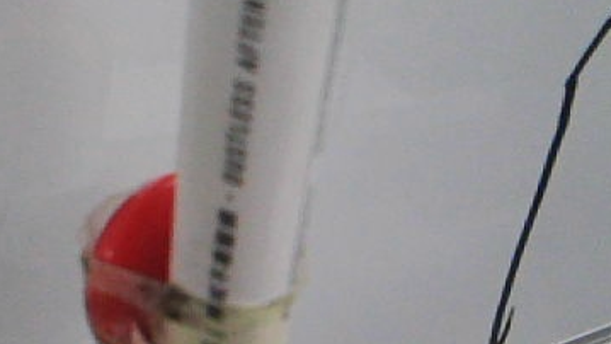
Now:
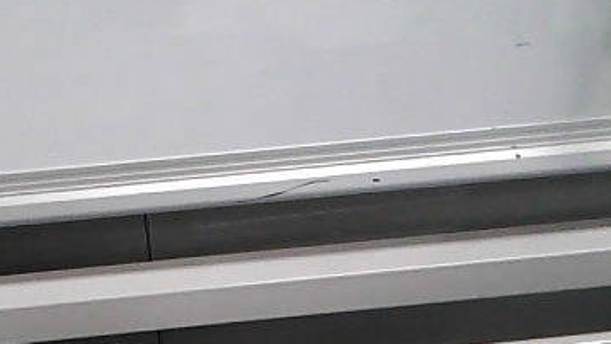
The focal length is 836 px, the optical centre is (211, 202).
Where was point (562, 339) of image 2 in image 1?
out of view
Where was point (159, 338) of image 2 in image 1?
out of view
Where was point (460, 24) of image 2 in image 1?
out of view
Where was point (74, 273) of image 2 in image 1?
out of view
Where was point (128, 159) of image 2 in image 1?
out of view
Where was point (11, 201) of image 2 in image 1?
out of view
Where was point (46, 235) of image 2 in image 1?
out of view
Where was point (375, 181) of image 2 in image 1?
out of view
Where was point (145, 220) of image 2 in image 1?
out of view
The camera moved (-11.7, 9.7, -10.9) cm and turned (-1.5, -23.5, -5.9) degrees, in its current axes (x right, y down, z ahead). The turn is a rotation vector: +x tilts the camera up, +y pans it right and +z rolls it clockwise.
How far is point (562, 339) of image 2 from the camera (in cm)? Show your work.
In image 1: out of view, so can't triangulate
Depth ≈ 35.7 cm
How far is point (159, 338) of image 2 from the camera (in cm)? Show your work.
In image 1: out of view, so can't triangulate
Depth ≈ 33.5 cm
